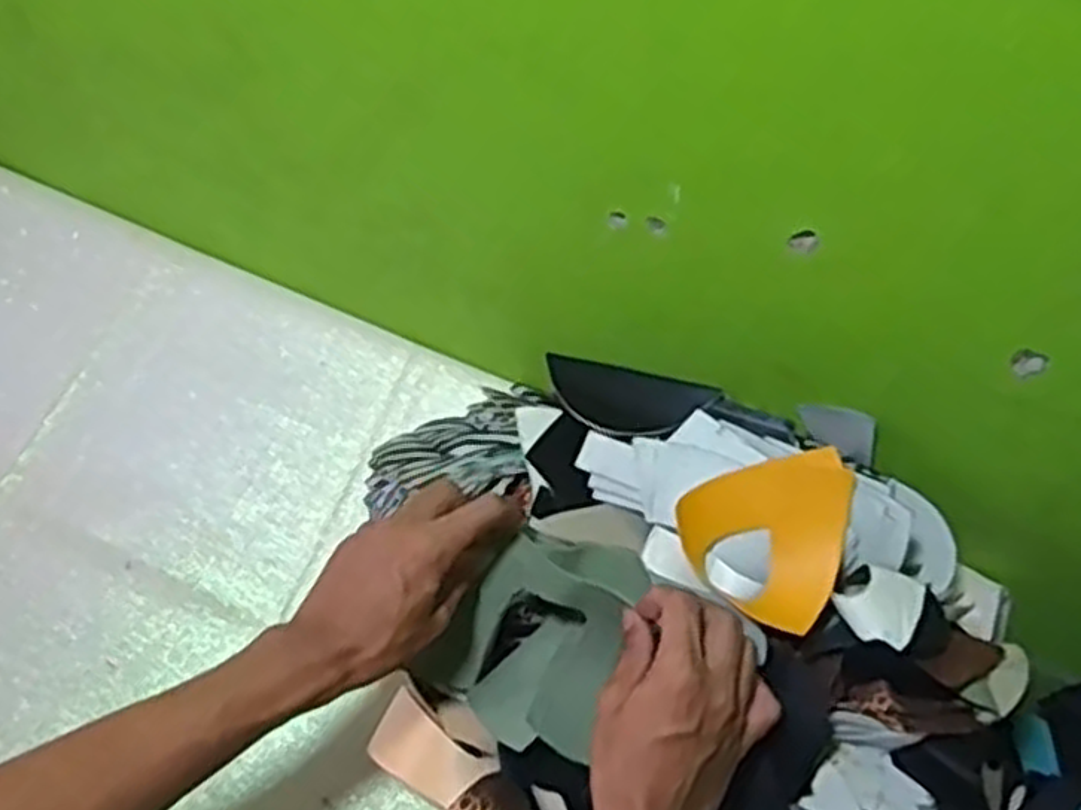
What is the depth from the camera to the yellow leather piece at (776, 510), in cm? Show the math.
Edges: (799, 451), (799, 636)
Physical size across the view ≈ 12.0 cm
Size in pixels = 636 − 451 = 185 px
Focal length ≈ 1000 px
Depth = focal length × physical size / size in pixels = 1000 × 12.0 / 185 = 64.9 cm
